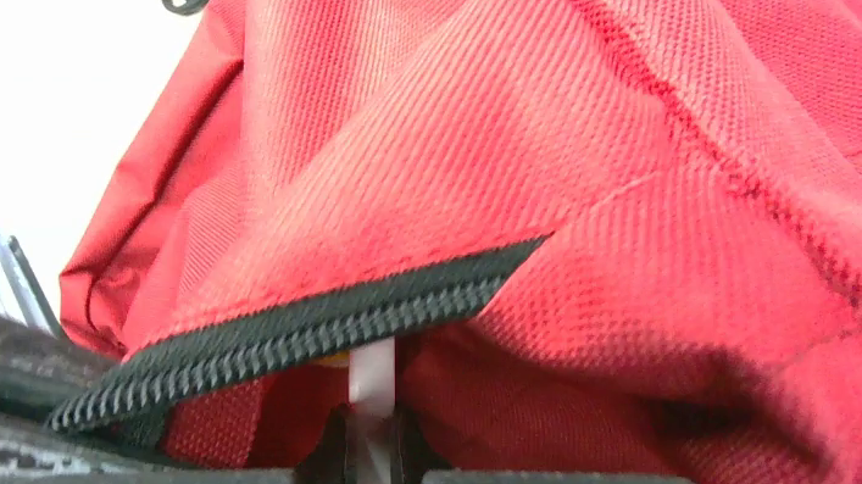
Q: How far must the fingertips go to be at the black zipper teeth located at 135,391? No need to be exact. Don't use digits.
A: ten centimetres
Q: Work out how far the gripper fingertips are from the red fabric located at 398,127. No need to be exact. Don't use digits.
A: ten centimetres
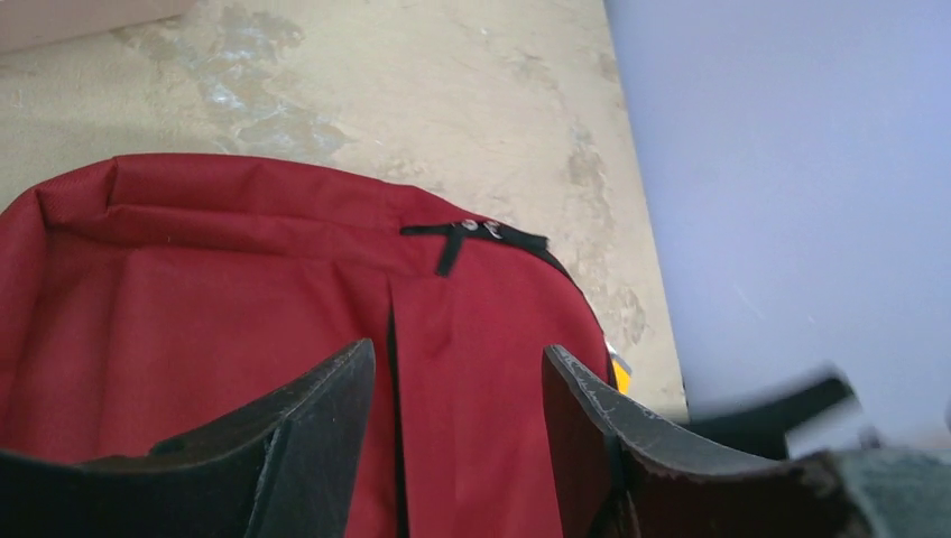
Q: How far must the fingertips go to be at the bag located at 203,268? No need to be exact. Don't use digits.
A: sixteen centimetres
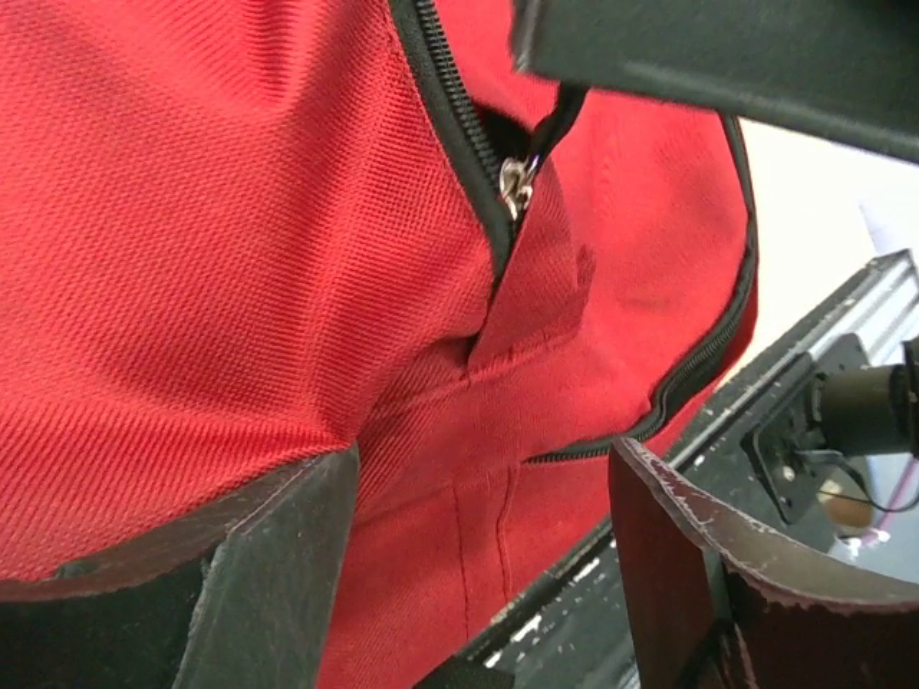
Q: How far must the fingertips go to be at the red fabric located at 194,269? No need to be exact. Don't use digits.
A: seven centimetres
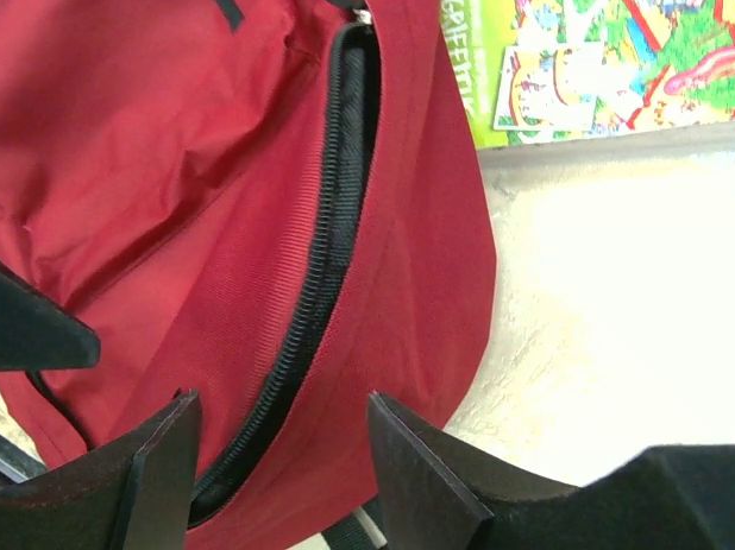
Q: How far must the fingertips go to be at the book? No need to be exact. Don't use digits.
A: nineteen centimetres
